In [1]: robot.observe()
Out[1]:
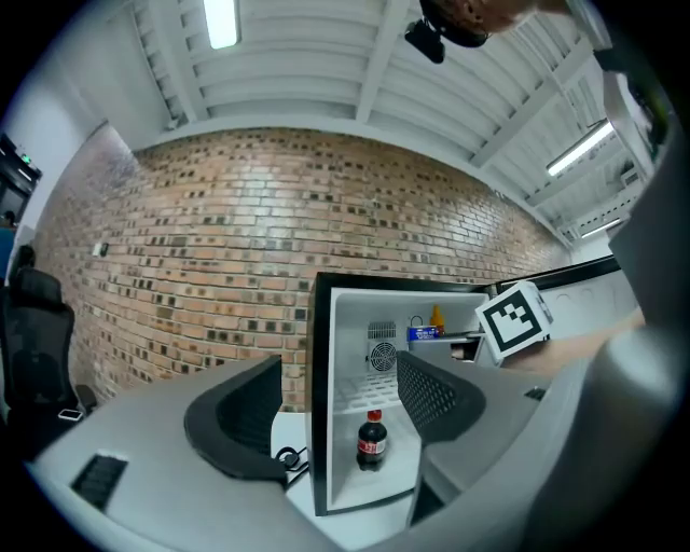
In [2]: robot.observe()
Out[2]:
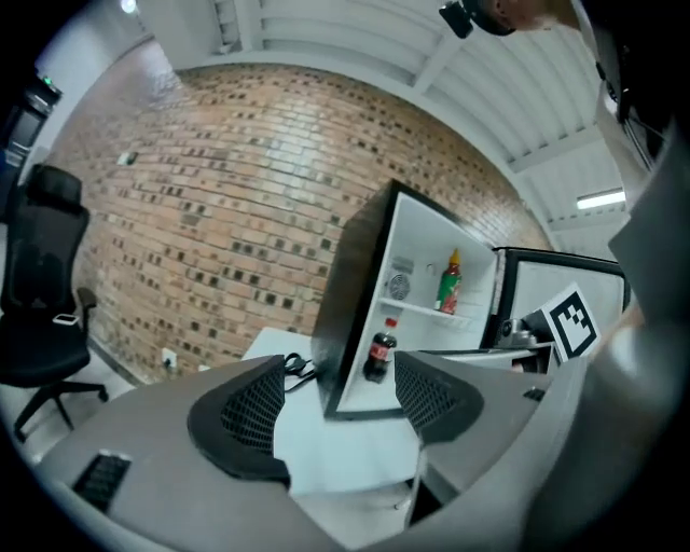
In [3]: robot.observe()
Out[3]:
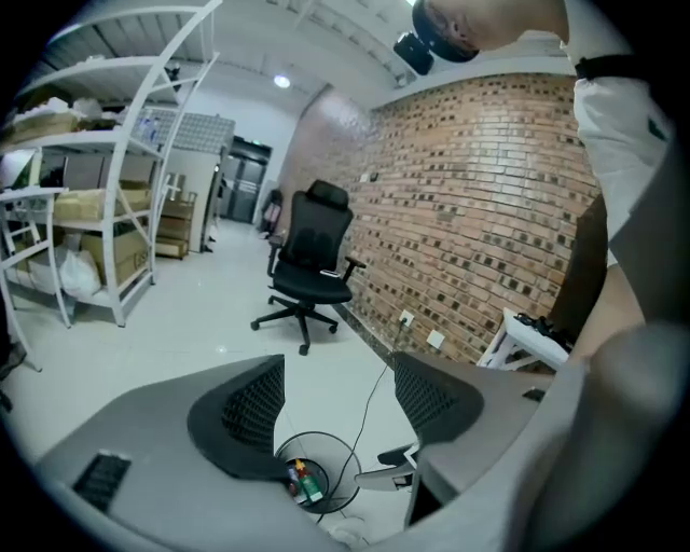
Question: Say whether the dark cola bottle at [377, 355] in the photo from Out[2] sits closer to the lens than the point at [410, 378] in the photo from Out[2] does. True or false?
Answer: False.

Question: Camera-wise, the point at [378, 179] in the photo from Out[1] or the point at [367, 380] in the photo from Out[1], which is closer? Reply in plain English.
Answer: That's the point at [367, 380] in the photo from Out[1].

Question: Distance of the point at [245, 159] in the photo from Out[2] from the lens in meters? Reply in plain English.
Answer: 0.654 m.

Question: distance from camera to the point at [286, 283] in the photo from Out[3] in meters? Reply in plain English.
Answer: Roughly 0.867 m from the viewpoint.

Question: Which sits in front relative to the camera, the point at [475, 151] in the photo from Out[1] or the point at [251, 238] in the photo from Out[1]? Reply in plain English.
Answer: The point at [251, 238] in the photo from Out[1] is in front.

